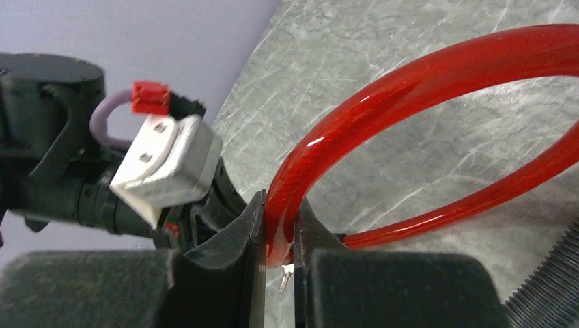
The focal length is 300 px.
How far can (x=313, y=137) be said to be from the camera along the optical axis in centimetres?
9.2

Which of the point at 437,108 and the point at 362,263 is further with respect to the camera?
the point at 437,108

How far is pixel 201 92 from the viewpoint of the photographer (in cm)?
52.7

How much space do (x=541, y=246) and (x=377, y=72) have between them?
0.632ft

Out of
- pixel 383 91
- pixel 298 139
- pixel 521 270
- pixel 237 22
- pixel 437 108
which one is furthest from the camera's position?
pixel 237 22

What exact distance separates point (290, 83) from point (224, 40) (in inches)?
7.08

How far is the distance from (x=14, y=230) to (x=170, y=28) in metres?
0.448

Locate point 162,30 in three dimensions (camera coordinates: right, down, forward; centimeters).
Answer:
(-20.4, -20.3, 45.2)

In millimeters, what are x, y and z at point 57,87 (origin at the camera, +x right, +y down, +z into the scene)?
(-137, -43, 168)

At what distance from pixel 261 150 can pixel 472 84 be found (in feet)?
1.100

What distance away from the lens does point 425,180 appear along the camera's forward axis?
0.229 metres

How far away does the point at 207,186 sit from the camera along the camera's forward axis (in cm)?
15.6

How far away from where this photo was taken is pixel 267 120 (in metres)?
0.411

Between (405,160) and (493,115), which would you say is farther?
(405,160)

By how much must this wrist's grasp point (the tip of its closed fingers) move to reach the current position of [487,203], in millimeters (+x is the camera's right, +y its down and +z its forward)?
(125, 6, 33)

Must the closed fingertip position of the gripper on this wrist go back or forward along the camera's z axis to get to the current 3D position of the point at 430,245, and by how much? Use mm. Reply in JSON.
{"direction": "forward", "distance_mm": 64}

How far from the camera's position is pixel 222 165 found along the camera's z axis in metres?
0.223

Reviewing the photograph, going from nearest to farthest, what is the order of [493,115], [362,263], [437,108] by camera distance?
[362,263], [493,115], [437,108]

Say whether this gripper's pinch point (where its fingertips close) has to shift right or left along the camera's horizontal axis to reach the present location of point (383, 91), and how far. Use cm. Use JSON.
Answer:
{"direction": "right", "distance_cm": 3.0}

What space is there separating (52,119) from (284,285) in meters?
0.240

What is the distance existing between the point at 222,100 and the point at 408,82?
19.79 inches

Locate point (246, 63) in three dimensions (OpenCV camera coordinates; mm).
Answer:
(-82, -169, 506)

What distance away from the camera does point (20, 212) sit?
206 millimetres

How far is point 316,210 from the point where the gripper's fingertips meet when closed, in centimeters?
15.7

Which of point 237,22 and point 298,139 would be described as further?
point 237,22

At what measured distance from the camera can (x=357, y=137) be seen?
8.8 centimetres

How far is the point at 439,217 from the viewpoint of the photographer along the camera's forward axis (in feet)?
0.669
